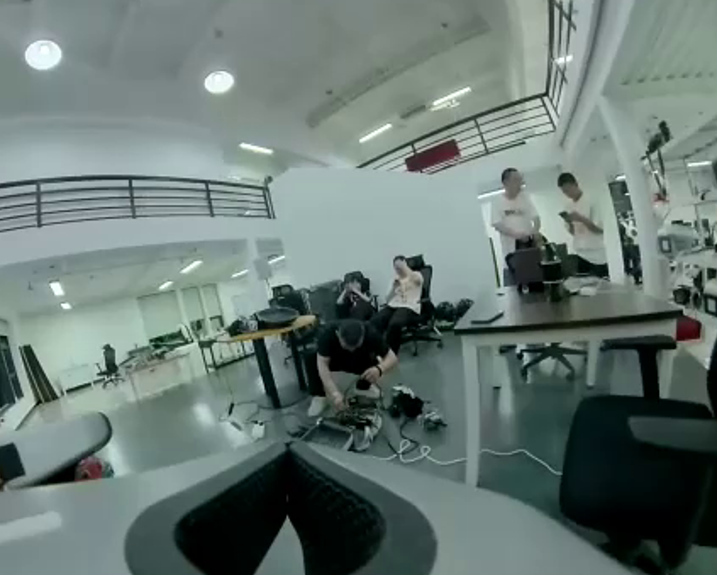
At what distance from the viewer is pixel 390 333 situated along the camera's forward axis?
9.303ft

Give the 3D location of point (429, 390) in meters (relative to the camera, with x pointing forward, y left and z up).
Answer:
(2.015, -0.603, -0.817)

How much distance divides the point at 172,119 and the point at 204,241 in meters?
2.85

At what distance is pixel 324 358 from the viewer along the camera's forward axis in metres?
1.81

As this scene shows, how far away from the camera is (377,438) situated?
146.3 cm

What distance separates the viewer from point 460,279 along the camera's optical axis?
3.92 metres

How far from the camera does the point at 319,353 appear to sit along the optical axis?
1829 millimetres

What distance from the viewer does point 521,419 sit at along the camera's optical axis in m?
1.38

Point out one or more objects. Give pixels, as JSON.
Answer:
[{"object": "table", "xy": [565, 309]}, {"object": "black office chair", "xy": [673, 455]}]

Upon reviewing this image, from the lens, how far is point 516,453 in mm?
1102

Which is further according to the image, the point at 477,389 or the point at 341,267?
the point at 341,267

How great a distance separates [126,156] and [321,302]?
4671 millimetres

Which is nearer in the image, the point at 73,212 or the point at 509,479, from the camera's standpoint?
the point at 509,479

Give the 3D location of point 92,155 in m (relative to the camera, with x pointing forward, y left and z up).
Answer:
(2.818, 4.476, 2.623)

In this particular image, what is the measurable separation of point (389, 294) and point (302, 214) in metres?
2.83

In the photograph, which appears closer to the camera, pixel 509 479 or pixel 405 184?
pixel 509 479

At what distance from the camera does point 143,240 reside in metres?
3.15

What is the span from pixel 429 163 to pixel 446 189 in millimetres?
1930
